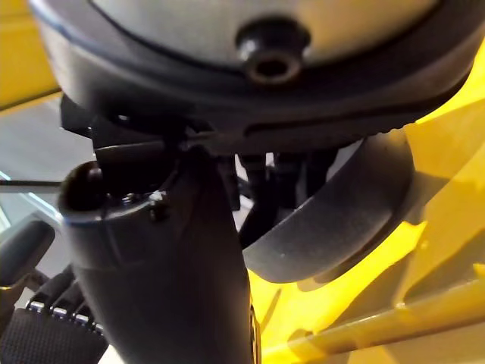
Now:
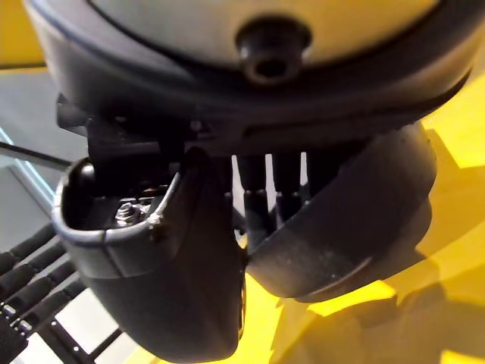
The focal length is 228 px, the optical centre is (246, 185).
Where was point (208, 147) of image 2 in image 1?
on the gripper
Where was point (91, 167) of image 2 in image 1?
on the gripper
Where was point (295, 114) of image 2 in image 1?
on the gripper
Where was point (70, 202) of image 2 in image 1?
on the gripper
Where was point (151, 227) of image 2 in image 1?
moved
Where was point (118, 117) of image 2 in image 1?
on the gripper
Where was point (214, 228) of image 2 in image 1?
on the gripper
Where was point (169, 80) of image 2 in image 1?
on the gripper
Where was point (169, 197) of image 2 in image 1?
moved
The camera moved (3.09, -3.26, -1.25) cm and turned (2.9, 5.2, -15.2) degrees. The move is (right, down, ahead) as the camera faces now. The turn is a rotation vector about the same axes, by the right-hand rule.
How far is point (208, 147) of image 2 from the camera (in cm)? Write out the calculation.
Same point in image 1: it moves with the camera, so can't triangulate
Depth by eye: about 7.9 cm
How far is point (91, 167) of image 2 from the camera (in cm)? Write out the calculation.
Same point in image 1: it moves with the camera, so can't triangulate
Depth by eye: about 7.7 cm
